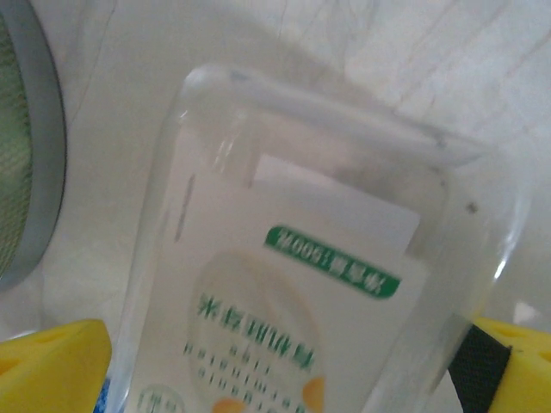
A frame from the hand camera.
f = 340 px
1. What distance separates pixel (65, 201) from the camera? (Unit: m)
roughly 0.175m
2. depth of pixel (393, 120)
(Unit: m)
roughly 0.114m
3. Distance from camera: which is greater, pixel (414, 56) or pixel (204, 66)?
pixel (204, 66)
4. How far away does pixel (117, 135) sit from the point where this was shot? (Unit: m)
roughly 0.156m
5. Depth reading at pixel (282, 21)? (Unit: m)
roughly 0.121m
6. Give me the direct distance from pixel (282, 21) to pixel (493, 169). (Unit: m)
roughly 0.087m
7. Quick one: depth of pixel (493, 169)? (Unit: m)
roughly 0.106m
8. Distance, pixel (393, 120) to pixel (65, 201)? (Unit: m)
roughly 0.163m
